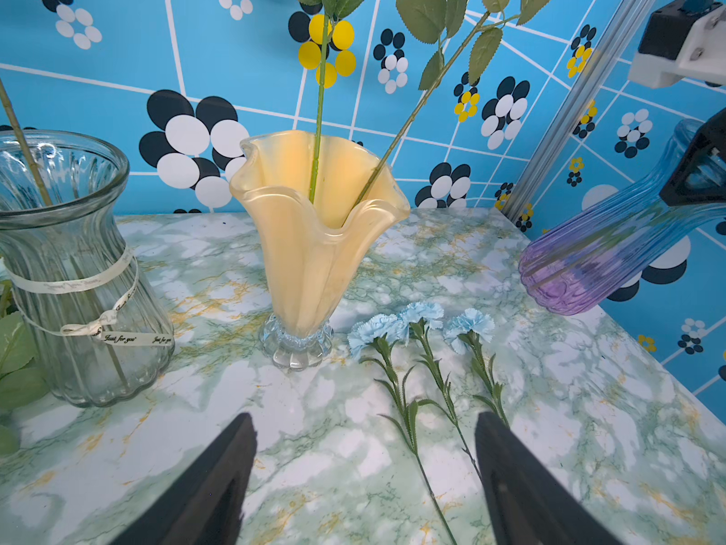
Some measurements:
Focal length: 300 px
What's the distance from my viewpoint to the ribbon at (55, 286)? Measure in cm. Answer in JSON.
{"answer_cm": 20.6}
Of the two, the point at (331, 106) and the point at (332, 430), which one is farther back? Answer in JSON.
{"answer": "point at (331, 106)"}
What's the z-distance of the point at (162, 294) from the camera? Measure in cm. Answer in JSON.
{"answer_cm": 39.5}
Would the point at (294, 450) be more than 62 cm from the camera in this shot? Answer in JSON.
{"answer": false}
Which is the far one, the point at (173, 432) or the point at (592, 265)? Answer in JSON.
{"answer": "point at (592, 265)"}
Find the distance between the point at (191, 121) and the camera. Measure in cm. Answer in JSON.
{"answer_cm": 42.5}
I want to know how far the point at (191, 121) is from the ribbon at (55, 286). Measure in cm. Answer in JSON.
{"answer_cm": 30.8}
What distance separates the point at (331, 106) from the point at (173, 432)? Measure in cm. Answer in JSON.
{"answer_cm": 46.1}
